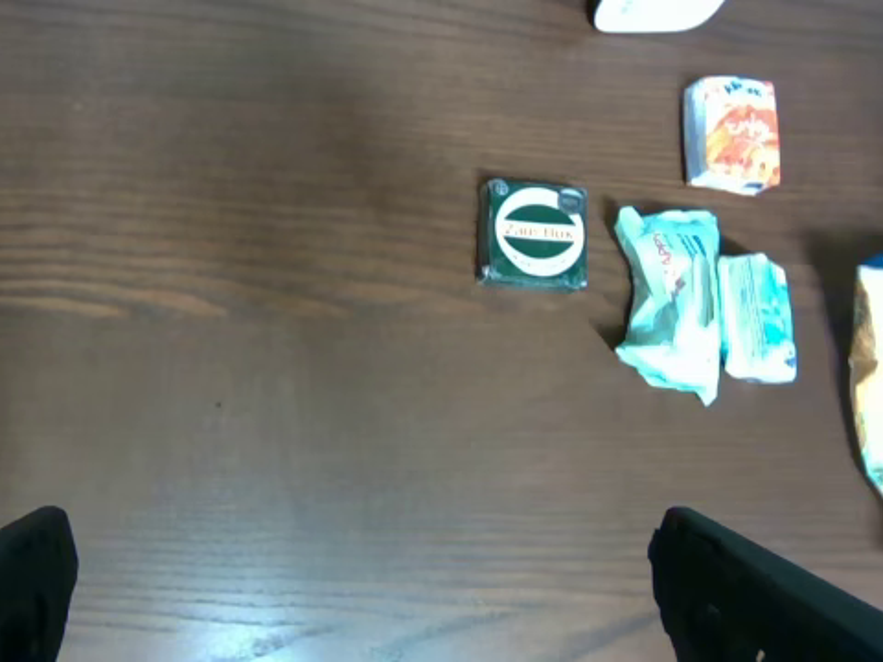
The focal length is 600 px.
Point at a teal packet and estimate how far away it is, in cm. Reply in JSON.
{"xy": [670, 241], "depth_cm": 36.9}
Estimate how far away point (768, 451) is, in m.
0.383
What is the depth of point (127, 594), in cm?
33.2
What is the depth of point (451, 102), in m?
0.400
